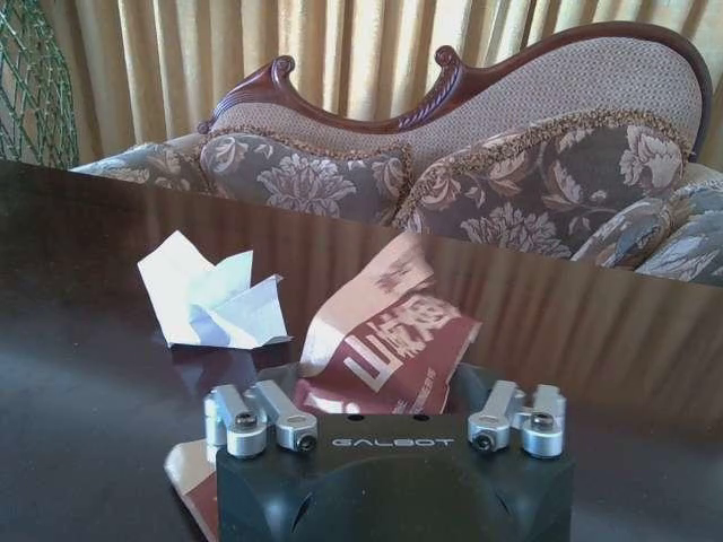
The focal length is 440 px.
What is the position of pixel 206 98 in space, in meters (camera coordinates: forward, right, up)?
(2.271, -0.774, 0.902)

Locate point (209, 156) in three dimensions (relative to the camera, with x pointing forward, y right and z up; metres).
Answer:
(1.441, -0.479, 0.382)

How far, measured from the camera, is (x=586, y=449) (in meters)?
0.213

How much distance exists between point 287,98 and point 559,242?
1046 mm

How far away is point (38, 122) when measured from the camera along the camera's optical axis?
1761mm

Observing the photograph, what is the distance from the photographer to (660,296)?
14.05 inches

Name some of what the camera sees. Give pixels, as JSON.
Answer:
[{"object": "reddish-brown wrapper", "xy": [389, 338]}]

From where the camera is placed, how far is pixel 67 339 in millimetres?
258

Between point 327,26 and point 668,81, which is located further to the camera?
point 327,26

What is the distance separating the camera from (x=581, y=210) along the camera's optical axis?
120.6 centimetres

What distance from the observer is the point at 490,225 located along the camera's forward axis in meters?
1.268

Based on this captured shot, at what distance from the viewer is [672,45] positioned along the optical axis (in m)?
1.258

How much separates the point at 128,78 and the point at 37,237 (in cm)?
230.7

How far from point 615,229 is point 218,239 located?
2.947 feet

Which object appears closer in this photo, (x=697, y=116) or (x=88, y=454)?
(x=88, y=454)

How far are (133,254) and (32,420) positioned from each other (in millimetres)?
172

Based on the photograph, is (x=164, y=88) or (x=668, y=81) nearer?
(x=668, y=81)

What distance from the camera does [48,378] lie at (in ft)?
0.757
